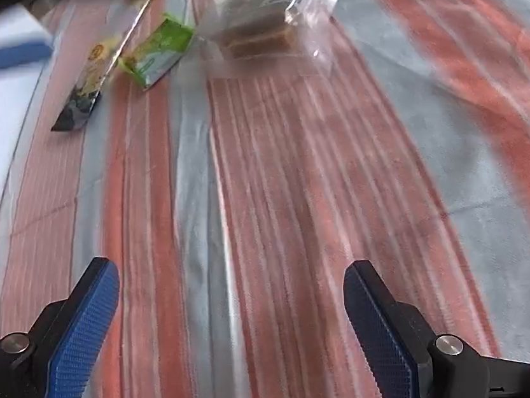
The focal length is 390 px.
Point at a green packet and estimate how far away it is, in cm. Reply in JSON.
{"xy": [160, 51], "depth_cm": 27.2}
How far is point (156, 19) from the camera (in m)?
0.332
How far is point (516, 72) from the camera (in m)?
0.129
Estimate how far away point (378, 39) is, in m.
0.180
